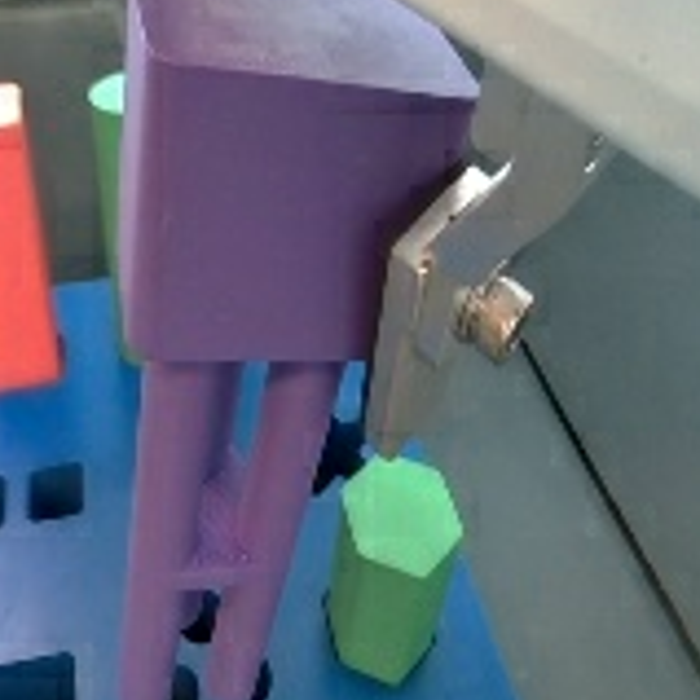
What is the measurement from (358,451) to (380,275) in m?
0.197

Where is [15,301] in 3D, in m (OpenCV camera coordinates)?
(-0.148, -0.017, 0.290)

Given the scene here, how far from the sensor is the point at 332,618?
25.2 centimetres

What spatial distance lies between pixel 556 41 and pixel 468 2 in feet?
0.033

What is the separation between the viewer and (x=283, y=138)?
0.115m

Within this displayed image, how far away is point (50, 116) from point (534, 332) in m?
0.301

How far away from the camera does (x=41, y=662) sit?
235mm

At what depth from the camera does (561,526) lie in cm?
37.2

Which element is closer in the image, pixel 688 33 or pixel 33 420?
pixel 688 33

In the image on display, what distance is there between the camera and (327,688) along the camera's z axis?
0.244m

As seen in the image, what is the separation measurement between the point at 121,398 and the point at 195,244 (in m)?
0.214

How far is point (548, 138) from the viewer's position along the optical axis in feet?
0.328

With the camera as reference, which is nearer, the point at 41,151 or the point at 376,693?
the point at 376,693

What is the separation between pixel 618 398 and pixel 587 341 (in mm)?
35

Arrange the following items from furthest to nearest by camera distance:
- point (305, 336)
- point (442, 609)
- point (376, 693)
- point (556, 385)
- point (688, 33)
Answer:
point (556, 385)
point (442, 609)
point (376, 693)
point (305, 336)
point (688, 33)

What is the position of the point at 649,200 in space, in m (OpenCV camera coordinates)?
(0.170, -0.063, 0.427)

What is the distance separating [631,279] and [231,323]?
33.9 centimetres

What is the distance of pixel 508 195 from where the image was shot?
109 mm

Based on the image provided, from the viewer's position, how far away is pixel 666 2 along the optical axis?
6.8 cm

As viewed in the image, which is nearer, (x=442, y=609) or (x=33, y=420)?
(x=442, y=609)

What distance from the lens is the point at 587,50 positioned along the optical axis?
0.240 feet

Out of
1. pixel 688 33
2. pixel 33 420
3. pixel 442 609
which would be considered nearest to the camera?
pixel 688 33

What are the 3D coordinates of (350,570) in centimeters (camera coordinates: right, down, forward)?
(0.0, 5.6, 23.0)
